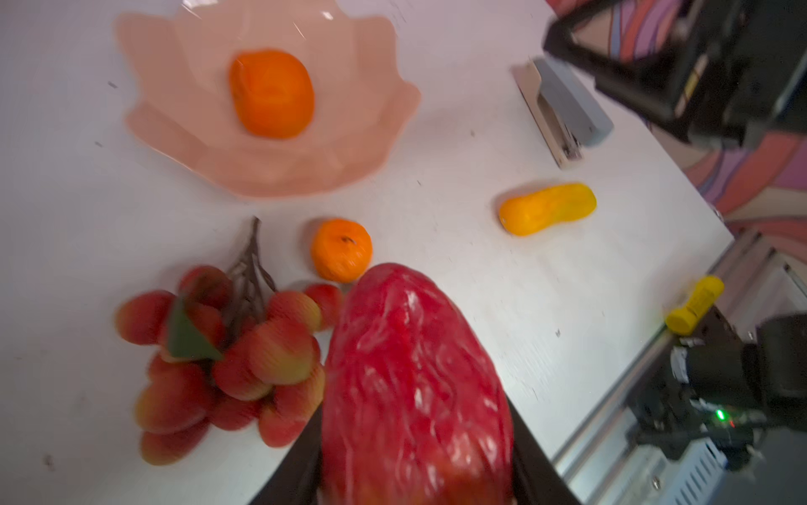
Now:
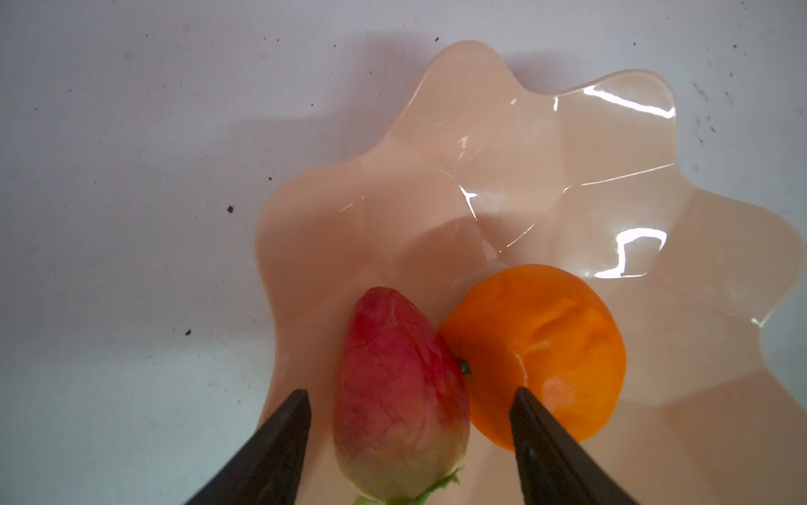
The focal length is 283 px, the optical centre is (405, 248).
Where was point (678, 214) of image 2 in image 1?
[351, 34]
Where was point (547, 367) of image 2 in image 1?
[264, 65]
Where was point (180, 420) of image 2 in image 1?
[102, 185]
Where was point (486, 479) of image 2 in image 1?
[290, 170]
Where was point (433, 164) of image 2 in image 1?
[216, 28]
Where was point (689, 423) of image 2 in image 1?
[383, 119]
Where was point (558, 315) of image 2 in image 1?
[269, 51]
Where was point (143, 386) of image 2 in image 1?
[74, 172]
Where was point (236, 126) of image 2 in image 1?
[106, 48]
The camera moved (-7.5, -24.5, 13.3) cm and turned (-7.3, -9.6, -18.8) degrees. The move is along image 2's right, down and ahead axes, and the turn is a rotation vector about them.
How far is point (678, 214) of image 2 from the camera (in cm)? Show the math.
In image 1: (351, 34)
Lens distortion: small, but non-square pixels can throw off triangulation
Depth by eye ≈ 15.1 cm
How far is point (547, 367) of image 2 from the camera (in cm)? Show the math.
In image 1: (264, 65)
Lens distortion: small, but non-square pixels can throw off triangulation
Depth by eye ≈ 10.3 cm
